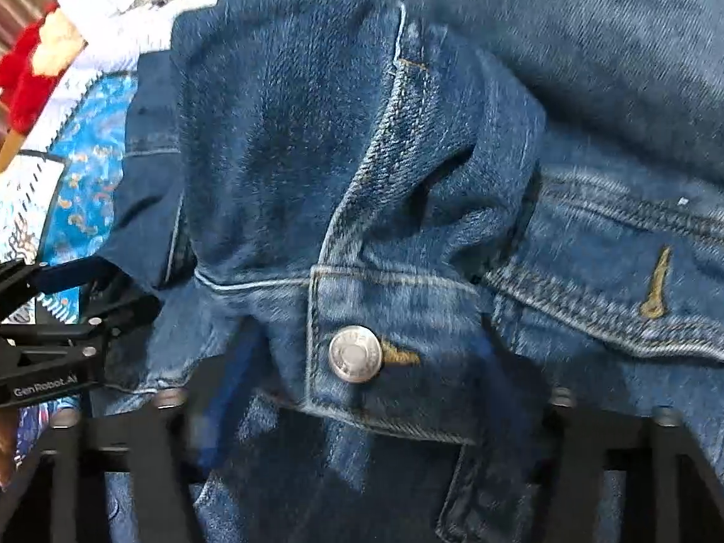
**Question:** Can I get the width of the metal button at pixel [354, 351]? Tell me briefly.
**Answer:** 0.016 m

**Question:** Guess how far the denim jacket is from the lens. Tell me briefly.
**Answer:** 0.109 m.

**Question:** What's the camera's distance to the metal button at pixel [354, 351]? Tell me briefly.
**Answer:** Roughly 0.108 m.

